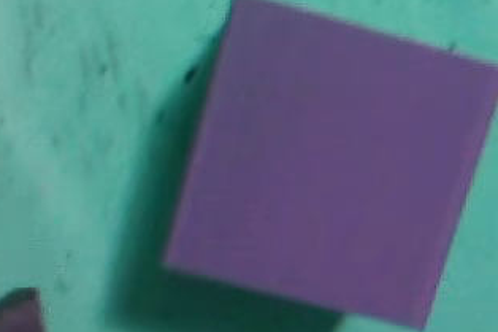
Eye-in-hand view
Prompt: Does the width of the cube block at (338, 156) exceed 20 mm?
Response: Yes

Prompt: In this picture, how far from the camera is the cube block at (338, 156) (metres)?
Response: It's roughly 0.149 m from the lens.

